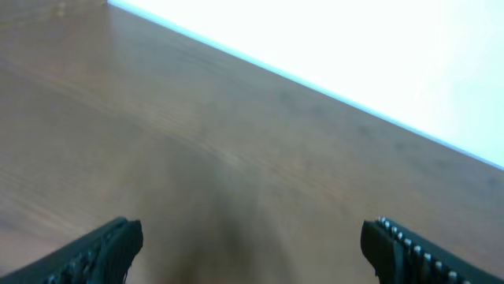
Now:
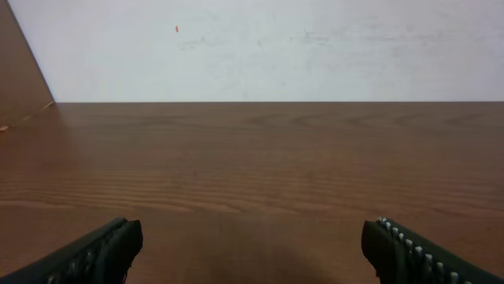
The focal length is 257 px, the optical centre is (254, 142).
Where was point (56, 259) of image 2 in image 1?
on the gripper
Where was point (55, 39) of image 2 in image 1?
out of view
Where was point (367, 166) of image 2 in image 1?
[355, 172]
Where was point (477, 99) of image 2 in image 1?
[471, 151]
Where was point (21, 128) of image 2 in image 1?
[76, 19]
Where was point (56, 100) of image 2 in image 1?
[108, 2]
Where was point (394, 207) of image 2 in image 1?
[359, 212]
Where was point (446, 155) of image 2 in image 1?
[419, 188]
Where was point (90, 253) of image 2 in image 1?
on the gripper
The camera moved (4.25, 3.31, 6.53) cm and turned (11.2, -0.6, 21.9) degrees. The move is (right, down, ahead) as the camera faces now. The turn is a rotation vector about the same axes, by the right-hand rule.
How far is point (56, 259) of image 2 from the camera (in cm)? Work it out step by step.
Same point in image 1: it moves with the camera, so can't triangulate
Depth by eye ~ 6.3 cm
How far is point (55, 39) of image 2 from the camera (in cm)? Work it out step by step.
Same point in image 1: out of view, so can't triangulate
Depth by eye ~ 54.0 cm
